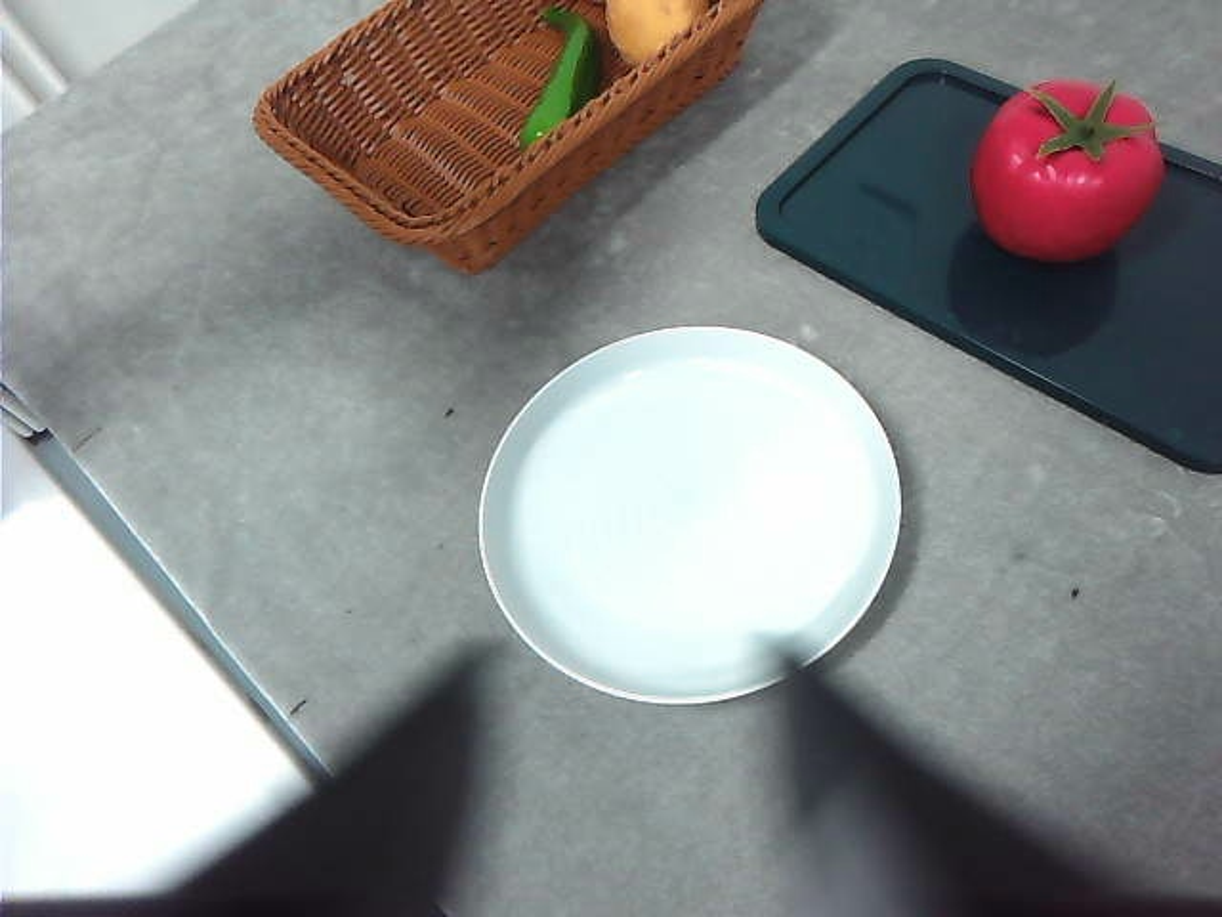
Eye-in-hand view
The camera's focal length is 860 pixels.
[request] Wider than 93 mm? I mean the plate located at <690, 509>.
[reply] yes
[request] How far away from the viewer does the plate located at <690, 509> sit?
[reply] approx. 392 mm
